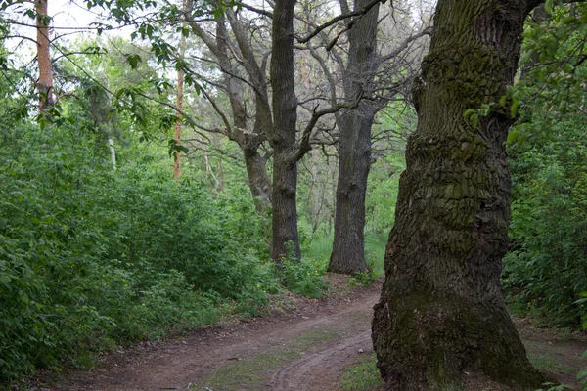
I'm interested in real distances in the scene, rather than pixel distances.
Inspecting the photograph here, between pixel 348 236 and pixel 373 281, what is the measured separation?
1.55 metres

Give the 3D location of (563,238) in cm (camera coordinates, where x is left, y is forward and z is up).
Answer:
(-451, 938, -73)

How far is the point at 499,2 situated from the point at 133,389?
5883 mm

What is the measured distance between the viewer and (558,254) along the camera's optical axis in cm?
948

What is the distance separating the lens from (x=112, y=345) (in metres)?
7.84

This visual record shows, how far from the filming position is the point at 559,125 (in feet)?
35.3

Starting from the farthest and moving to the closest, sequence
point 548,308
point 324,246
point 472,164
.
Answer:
1. point 324,246
2. point 548,308
3. point 472,164

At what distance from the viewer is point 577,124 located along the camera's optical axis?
36.3ft

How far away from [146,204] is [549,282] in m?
7.54

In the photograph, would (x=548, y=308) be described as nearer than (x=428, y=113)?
No

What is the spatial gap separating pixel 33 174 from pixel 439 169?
212 inches

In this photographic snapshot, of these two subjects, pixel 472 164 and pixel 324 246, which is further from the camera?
pixel 324 246

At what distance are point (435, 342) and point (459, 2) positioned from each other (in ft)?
11.4

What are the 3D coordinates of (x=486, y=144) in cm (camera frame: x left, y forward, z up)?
(-195, 565, 52)

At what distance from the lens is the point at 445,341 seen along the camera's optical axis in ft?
17.9

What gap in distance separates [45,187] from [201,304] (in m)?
3.96

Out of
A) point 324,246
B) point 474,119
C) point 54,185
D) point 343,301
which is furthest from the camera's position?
point 324,246

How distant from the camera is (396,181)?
87.4 ft

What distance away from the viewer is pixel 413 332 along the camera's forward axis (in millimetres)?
5590

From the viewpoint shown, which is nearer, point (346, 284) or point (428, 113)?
point (428, 113)

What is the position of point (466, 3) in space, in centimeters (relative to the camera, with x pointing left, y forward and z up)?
(-178, 578, 198)

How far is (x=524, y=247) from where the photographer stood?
1052 centimetres

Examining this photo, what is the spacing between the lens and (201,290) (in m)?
11.2
